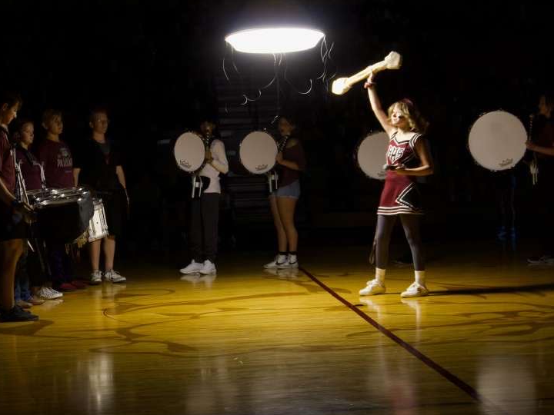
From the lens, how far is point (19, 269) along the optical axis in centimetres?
666

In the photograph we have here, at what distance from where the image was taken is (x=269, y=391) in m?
3.81

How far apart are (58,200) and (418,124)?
2469mm

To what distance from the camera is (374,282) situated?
6683 mm

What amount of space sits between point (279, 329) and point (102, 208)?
7.47ft

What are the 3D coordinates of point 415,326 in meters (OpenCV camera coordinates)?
(0.79, 0.68, 5.28)

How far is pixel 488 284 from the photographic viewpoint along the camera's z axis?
706 centimetres

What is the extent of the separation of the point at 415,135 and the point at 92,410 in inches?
134

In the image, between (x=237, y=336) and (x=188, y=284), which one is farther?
(x=188, y=284)

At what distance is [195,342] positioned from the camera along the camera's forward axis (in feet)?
16.4

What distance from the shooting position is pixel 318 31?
17.8 feet

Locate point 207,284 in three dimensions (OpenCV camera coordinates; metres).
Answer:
(-0.58, 0.64, 7.64)

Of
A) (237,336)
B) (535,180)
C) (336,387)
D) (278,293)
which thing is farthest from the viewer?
(535,180)

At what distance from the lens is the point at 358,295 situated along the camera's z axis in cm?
669

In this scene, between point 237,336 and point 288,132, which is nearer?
point 237,336

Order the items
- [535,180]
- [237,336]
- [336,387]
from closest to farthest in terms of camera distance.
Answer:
1. [336,387]
2. [237,336]
3. [535,180]

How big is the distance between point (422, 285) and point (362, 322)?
1.18 metres

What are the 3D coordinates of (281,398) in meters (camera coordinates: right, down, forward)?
(0.02, 0.76, 3.68)

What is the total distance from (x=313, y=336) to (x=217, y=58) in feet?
25.9

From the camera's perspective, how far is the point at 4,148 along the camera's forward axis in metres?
5.58

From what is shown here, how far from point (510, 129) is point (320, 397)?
4.70 m

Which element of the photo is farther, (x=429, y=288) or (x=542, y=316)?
(x=429, y=288)

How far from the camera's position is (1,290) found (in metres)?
5.82
